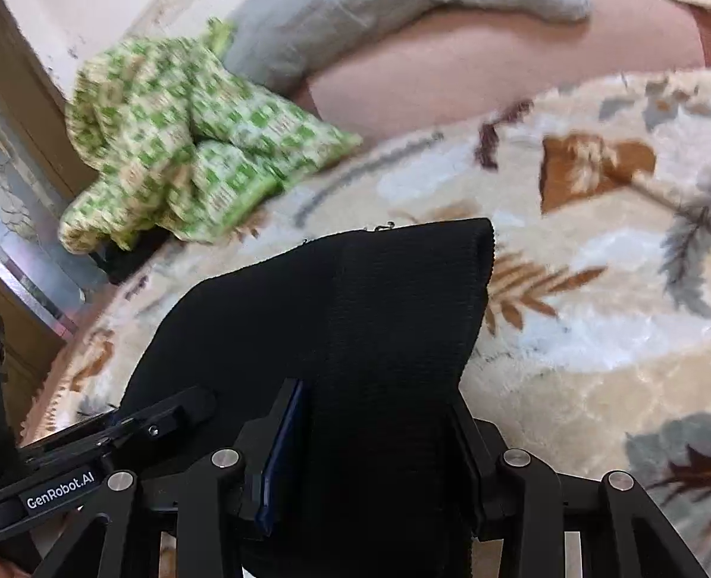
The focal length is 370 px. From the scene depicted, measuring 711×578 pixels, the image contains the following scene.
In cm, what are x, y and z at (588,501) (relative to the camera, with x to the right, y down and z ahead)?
(5.3, 4.9, 6.1)

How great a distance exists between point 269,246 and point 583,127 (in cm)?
37.8

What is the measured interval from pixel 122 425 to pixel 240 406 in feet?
0.185

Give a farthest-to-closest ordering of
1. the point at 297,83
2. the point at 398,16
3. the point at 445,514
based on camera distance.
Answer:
1. the point at 297,83
2. the point at 398,16
3. the point at 445,514

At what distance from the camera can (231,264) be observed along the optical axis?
1.456 ft

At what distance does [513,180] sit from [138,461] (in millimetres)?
339

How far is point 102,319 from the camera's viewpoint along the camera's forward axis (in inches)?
23.66

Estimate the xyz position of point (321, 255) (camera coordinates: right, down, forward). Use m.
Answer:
(-0.014, -0.014, 0.151)

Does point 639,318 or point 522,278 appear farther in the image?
point 522,278

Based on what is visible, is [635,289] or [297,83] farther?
[297,83]

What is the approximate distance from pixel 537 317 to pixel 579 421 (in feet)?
0.229

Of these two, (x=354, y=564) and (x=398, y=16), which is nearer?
(x=354, y=564)

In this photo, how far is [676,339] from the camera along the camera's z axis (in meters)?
0.136

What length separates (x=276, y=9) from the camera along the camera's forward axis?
44.0 cm

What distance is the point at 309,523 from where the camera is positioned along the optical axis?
90mm

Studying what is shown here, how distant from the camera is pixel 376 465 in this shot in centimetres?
9.2

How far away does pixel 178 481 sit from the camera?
0.237 feet

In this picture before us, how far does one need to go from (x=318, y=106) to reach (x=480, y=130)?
278 mm

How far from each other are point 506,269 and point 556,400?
0.336 feet

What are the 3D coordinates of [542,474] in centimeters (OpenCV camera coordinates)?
(4.1, 4.1, 6.6)

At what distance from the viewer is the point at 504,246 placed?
249 millimetres

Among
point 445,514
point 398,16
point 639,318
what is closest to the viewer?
point 445,514

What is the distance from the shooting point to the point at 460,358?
0.100m
